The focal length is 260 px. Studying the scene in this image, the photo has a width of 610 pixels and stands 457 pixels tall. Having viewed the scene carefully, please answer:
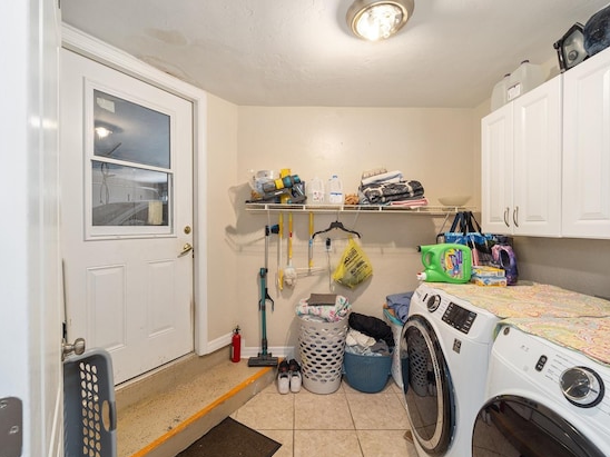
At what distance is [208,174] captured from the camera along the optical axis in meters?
2.03

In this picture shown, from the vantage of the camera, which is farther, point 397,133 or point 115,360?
point 397,133

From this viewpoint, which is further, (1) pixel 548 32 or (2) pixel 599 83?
(1) pixel 548 32

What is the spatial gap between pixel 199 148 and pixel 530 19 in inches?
81.2

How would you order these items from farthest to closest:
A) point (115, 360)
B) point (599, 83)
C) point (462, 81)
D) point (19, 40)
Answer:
point (462, 81) → point (115, 360) → point (599, 83) → point (19, 40)

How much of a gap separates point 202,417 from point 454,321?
4.96 feet

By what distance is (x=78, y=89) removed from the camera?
1.43m

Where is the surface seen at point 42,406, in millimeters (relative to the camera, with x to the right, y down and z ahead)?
(-420, 285, 413)

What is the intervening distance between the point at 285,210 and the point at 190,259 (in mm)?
820

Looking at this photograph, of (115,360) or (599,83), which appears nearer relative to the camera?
(599,83)

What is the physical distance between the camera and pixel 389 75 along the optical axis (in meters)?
1.79

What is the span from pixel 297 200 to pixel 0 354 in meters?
1.83

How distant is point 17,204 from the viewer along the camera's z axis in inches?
12.5

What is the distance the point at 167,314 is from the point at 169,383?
17.9 inches

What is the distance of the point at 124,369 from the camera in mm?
1598

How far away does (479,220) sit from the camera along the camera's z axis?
7.42 feet

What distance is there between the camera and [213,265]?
2.08 metres

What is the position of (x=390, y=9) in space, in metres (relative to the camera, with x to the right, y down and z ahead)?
(0.39, -1.00, 1.20)

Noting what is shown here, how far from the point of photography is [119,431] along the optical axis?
137cm

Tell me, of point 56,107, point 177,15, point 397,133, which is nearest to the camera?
point 56,107

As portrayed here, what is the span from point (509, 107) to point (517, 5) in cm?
48

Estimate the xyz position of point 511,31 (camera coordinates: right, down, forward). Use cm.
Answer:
(109, -104, 140)

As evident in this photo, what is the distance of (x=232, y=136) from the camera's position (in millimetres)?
2220
